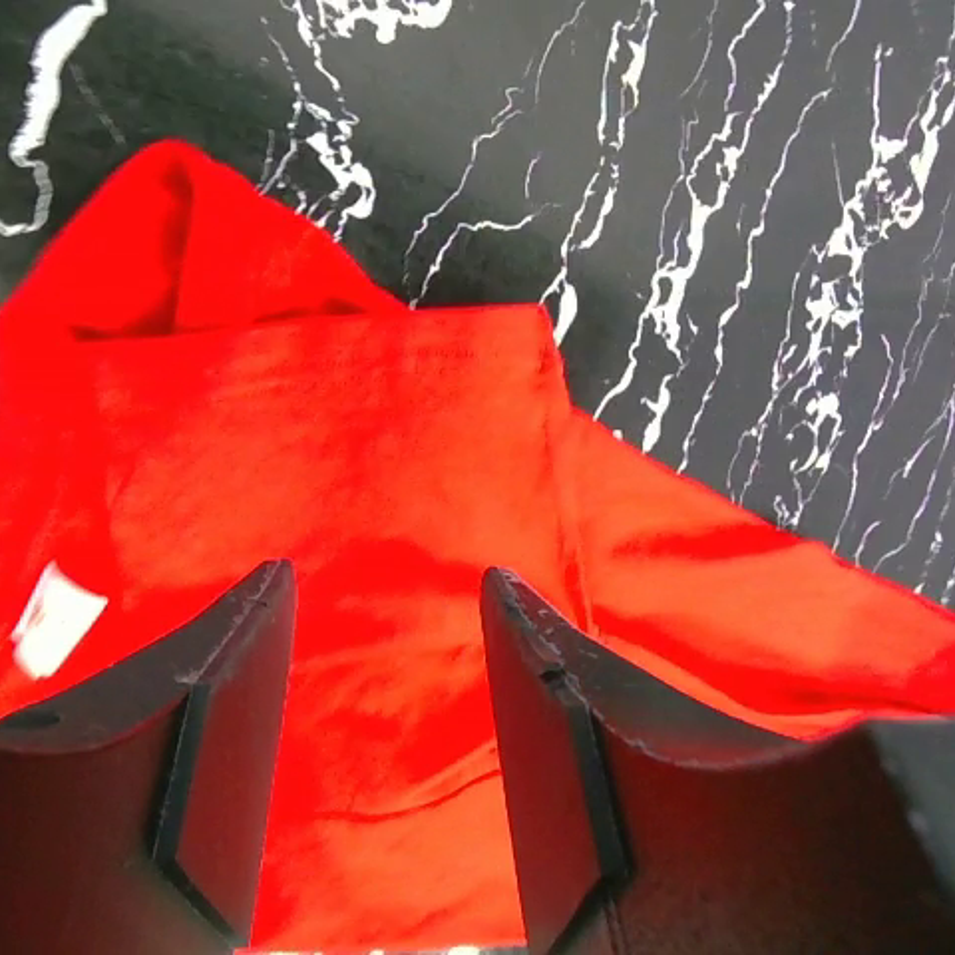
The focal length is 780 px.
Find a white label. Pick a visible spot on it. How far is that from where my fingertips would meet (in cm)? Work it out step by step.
Where the fingertips would meet: pixel (386, 585), depth ≈ 14.9 cm
White label: pixel (60, 615), depth ≈ 23.4 cm
Ahead = object depth − fingertip depth = 23.4 − 14.9 = 8.5 cm
Right of the fingertips ≈ -10.0 cm
Down from the fingertips ≈ 2.0 cm
Total distance = √(ahead² + right² + down²) = √(8.5² + (-10.0)² + 2.0²) = 13.3 cm
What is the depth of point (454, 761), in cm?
31.9
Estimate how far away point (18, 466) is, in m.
0.23
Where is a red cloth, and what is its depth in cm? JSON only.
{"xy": [219, 402], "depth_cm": 24.4}
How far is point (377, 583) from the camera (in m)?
0.28
